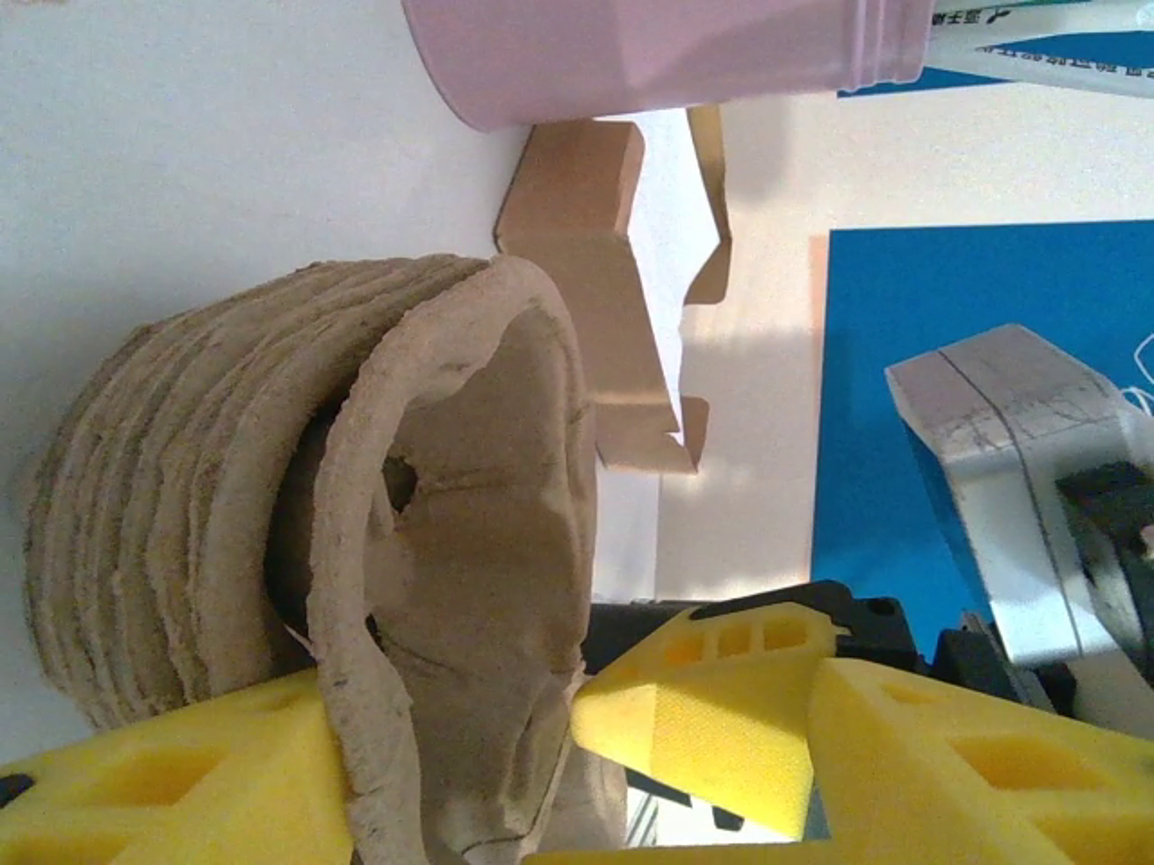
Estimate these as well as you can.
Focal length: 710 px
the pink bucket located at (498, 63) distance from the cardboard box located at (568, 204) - 7 centimetres.
